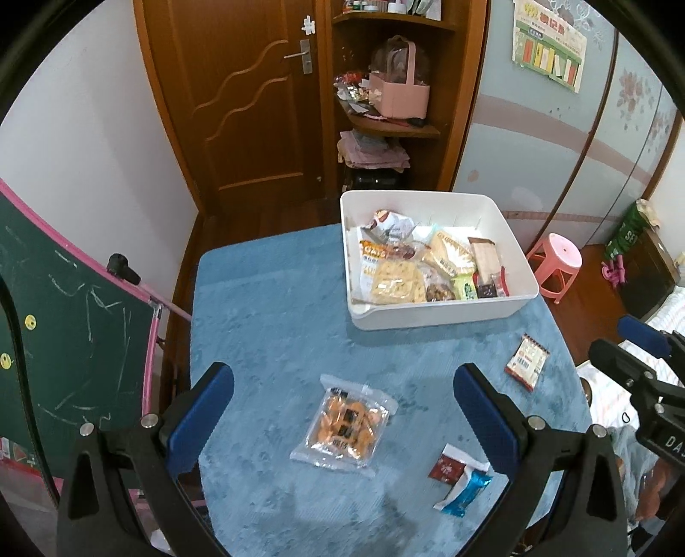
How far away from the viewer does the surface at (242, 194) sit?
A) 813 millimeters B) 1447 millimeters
B
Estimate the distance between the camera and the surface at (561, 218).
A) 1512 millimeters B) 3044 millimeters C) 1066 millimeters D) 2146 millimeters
C
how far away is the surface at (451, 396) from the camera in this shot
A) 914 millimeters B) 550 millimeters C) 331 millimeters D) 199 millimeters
C
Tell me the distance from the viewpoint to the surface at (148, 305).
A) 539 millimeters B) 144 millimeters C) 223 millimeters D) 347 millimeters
A
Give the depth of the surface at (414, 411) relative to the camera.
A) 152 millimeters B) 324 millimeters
B
